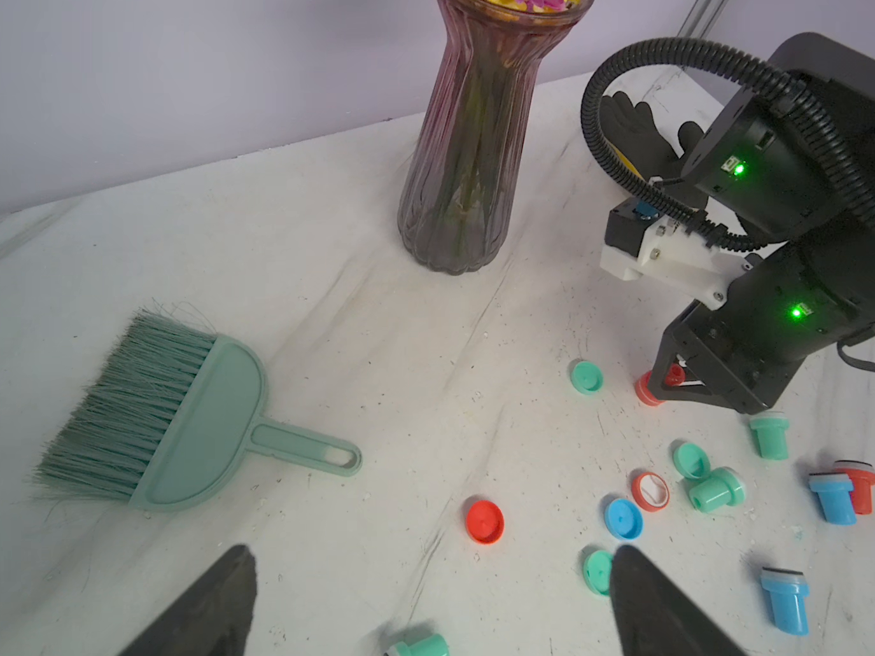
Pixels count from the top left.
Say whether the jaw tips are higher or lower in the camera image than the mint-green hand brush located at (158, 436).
lower

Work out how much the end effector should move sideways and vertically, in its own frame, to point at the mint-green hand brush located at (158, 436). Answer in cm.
19.0 centimetres left / 10.5 centimetres down

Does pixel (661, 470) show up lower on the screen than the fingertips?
no

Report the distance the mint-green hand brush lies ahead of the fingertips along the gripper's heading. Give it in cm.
16.5 centimetres

